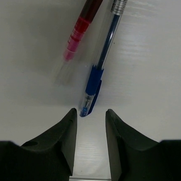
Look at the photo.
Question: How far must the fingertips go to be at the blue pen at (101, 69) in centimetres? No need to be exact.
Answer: 4 centimeters, roughly.

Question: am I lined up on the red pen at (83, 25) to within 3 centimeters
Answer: Nope.

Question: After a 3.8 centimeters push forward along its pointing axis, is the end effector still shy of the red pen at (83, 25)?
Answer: Nope.

